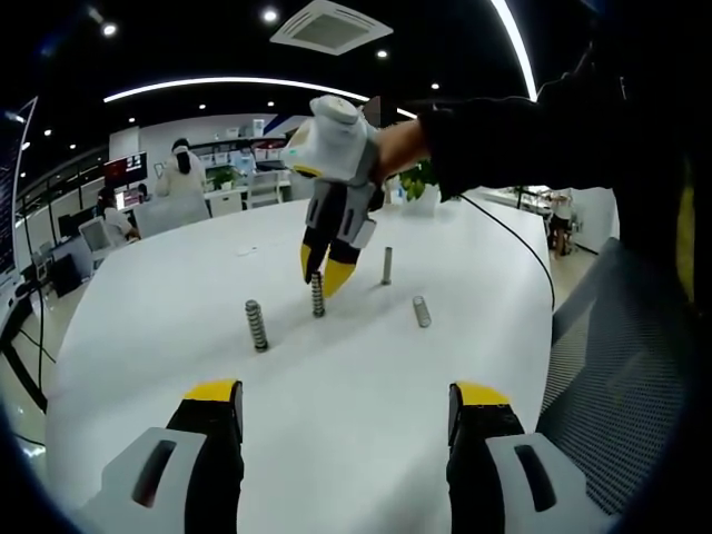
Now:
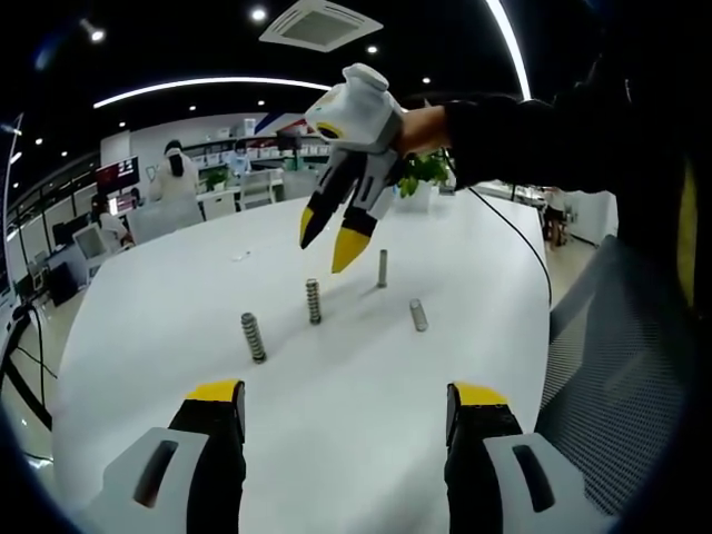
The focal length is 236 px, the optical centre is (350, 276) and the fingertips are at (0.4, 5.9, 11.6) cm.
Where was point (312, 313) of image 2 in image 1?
[315, 305]
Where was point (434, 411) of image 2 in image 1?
[434, 409]
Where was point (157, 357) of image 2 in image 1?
[159, 344]
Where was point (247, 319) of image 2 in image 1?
[251, 306]
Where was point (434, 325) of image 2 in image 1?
[437, 322]
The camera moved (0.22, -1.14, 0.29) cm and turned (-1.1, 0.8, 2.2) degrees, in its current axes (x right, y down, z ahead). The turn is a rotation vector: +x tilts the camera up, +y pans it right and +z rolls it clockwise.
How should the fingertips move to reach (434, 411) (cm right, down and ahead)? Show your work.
Same point in image 1: (434, 409)
Lens distortion: too large to triangulate
Depth by eye ≈ 17.0 cm
Right of the camera ≈ 7.2 cm
Down from the camera ≈ 11.6 cm
Offset = (right, down, depth) - fingertips = (7.2, 11.6, 17.0) - (0.4, 5.9, 11.6) = (6.8, 5.7, 5.4) cm
Between the fingers? no
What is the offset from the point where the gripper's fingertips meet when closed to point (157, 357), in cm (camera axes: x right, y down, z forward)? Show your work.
Same point in image 1: (159, 344)
Lens distortion: too large to triangulate
Depth by eye ≈ 20.9 cm
Right of the camera ≈ -24.4 cm
Down from the camera ≈ 10.2 cm
Offset = (right, down, depth) - fingertips = (-24.4, 10.2, 20.9) - (0.4, 5.9, 11.6) = (-24.8, 4.3, 9.3) cm
Between the fingers? no
